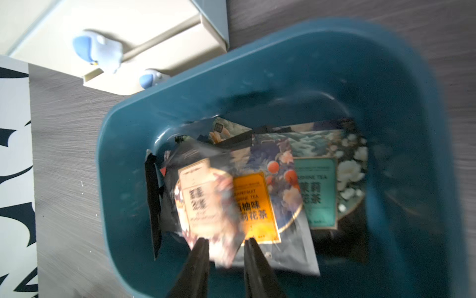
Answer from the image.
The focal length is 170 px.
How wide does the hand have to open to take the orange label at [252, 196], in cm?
2.3
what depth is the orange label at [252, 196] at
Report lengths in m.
0.120
